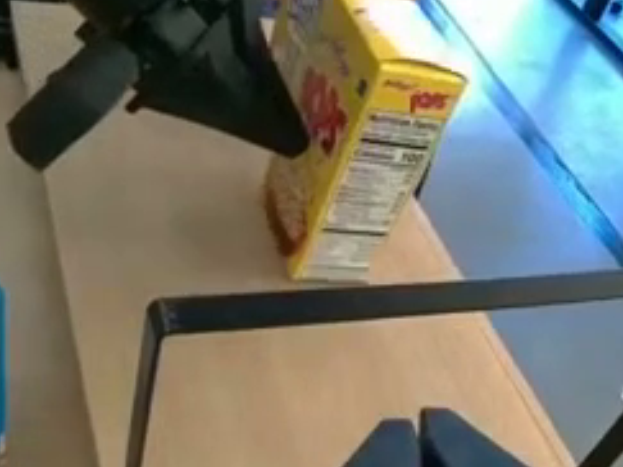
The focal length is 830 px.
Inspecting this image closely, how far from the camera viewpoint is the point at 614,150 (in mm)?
2510

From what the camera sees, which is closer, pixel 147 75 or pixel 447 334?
pixel 147 75

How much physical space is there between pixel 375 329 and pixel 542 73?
8.471ft

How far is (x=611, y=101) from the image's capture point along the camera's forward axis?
2.767m

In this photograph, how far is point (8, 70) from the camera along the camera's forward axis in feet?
1.871

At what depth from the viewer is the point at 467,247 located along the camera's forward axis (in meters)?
1.977

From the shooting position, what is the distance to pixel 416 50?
0.351 meters

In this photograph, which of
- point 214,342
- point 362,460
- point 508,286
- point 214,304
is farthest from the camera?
point 214,342

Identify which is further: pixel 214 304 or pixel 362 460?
pixel 214 304

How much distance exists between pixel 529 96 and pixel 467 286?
2555 mm

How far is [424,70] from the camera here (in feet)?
1.125

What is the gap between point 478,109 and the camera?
252.2cm

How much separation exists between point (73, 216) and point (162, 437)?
13.5 centimetres

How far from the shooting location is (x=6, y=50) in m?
0.575

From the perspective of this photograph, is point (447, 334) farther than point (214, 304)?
Yes

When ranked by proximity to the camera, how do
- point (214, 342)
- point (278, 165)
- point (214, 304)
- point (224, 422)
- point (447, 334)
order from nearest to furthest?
point (214, 304) → point (224, 422) → point (214, 342) → point (447, 334) → point (278, 165)

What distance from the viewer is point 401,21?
1.218ft

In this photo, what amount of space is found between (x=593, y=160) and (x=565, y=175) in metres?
0.172

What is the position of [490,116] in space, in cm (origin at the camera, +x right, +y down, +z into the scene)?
(53.8, -34.4, 249.5)

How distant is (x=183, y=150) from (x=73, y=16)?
0.147 m

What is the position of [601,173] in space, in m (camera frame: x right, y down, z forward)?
(0.835, -0.172, 2.382)

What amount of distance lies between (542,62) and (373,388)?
8.849 feet

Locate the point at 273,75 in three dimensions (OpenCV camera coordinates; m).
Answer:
(-0.017, -0.070, 0.382)
